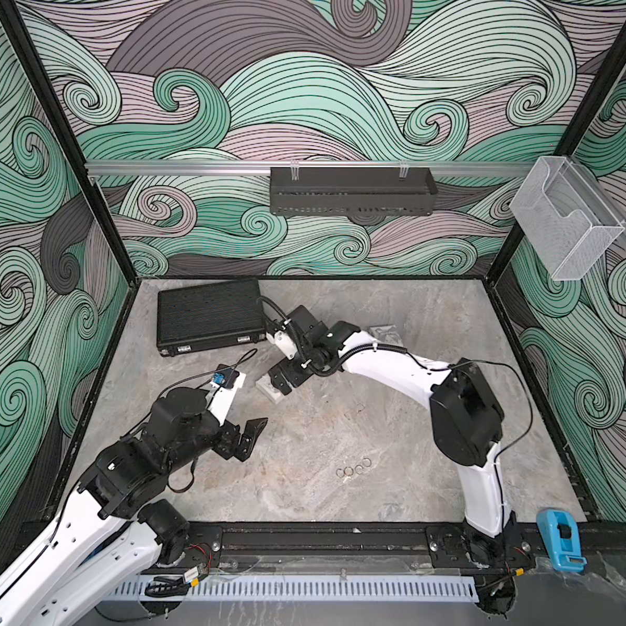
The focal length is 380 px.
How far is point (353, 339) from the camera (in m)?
0.651
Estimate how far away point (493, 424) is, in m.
0.537
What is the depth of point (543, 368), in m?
1.035
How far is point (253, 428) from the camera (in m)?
0.614
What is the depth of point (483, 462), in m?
0.528
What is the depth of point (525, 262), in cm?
111.2
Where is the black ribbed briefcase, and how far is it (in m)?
(190, 320), 1.050 m
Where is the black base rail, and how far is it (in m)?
(446, 541), 0.748 m
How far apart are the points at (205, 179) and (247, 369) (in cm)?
52.2
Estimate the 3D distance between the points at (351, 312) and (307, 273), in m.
0.219
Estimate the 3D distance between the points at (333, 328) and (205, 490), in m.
0.465
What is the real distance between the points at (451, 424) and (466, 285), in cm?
83.3
